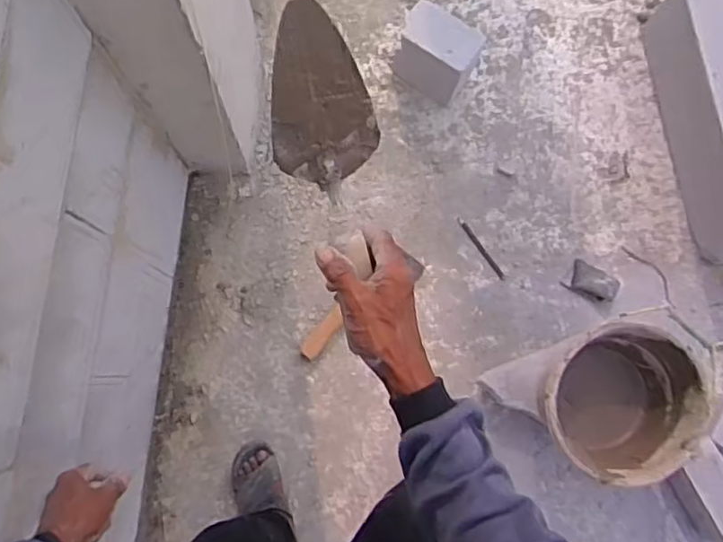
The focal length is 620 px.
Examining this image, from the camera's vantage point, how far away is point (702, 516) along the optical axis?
56.28 inches

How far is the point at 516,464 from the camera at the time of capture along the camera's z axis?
1.49 meters

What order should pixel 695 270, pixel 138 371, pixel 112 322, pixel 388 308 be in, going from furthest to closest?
pixel 695 270 > pixel 138 371 > pixel 112 322 > pixel 388 308

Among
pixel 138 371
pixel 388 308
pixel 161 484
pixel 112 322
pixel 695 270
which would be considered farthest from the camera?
pixel 695 270

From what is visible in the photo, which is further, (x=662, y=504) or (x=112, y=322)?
(x=662, y=504)

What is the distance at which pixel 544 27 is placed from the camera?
1662mm

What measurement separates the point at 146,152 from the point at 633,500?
129.2 centimetres

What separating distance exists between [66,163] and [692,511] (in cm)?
143.8

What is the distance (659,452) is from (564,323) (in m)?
0.37

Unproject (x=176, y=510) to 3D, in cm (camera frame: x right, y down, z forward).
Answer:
(-43.1, 55.3, 141.1)

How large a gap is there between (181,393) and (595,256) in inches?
40.76

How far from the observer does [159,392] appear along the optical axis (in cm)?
143.4

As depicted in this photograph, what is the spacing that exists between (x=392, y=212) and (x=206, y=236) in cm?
46.3

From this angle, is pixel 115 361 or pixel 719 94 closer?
pixel 115 361

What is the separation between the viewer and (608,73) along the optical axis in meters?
1.64

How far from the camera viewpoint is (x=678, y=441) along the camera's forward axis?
3.988 ft

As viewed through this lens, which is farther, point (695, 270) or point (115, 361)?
point (695, 270)

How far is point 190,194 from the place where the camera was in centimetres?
150.6

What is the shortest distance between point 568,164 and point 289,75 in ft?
4.11

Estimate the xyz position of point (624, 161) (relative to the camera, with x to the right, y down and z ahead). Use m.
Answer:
(0.630, -0.270, 1.602)

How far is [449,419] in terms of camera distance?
49.8cm

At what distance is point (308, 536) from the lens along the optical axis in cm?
141.4

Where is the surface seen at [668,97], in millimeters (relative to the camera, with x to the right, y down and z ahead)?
(727, -420, 1590)
